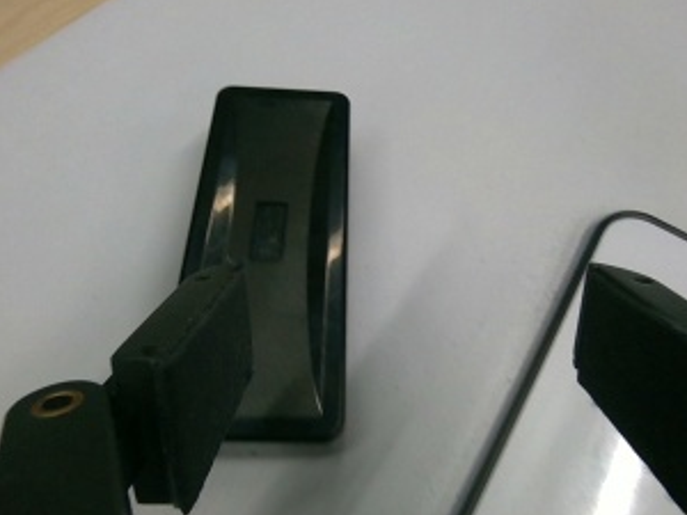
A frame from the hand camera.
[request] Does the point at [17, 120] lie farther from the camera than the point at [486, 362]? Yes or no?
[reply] yes
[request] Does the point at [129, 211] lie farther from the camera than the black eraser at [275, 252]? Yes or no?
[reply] yes
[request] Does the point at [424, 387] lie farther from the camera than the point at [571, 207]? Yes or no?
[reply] no
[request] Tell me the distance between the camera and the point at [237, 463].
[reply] 0.151 m
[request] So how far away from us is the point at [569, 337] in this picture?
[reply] 0.171 m
